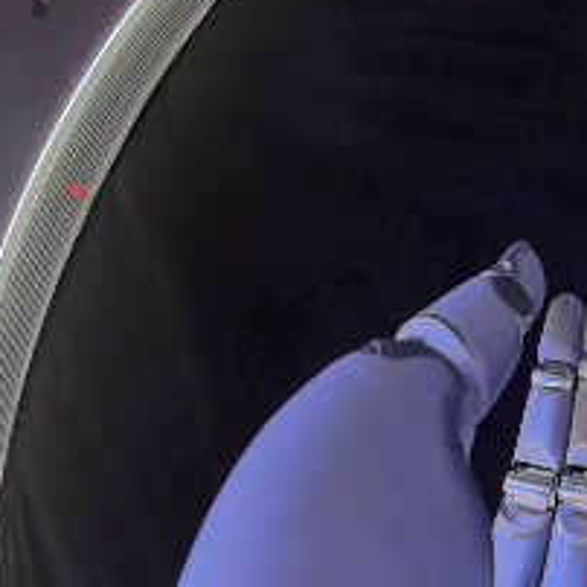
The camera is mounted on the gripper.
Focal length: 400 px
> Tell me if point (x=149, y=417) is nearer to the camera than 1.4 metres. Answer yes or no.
yes
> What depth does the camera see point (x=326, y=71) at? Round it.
0.92 metres or so.
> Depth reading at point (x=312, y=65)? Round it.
It's roughly 0.95 metres from the lens.
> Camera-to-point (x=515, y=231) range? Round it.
The depth is 0.56 metres.
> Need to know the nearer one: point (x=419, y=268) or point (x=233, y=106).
Point (x=419, y=268) sits closer.
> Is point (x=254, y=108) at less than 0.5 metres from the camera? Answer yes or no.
no
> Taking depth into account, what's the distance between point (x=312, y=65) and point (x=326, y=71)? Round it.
About 0.05 metres, straight-line.
